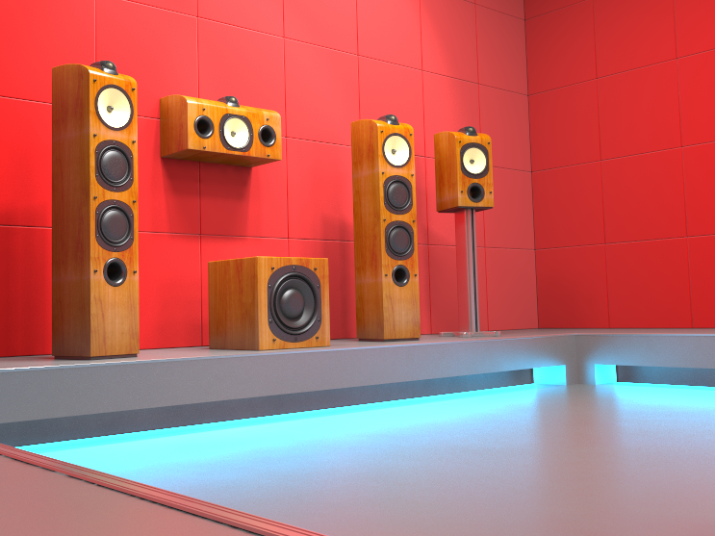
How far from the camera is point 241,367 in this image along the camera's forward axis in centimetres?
296

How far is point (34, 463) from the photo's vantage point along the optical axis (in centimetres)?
84

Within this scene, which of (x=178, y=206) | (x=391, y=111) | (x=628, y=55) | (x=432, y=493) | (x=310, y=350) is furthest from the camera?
(x=628, y=55)

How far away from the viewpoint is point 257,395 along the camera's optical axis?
3001 millimetres

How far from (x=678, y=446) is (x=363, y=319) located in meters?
1.82

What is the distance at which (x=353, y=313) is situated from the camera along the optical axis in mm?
4404

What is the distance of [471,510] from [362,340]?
7.59ft

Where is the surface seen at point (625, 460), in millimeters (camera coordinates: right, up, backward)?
(674, -485, -2198)

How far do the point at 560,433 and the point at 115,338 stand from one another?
4.91 feet

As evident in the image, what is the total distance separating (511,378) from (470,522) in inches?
109

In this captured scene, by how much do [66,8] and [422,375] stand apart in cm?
211

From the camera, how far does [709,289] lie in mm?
4671

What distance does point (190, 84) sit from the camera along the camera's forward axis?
3803mm

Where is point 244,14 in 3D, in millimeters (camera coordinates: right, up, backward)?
(-539, 1211, -4034)

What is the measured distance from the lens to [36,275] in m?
3.28

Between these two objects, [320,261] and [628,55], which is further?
[628,55]

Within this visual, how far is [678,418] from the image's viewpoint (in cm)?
298

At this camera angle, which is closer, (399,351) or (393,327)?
(399,351)

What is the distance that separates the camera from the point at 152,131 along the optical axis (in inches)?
144

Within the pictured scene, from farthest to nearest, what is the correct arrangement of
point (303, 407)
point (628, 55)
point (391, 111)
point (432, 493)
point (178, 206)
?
point (628, 55), point (391, 111), point (178, 206), point (303, 407), point (432, 493)

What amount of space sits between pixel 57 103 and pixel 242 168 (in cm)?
113

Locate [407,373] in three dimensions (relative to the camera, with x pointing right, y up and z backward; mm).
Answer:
(204, -433, -3519)

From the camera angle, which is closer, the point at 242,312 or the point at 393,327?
the point at 242,312
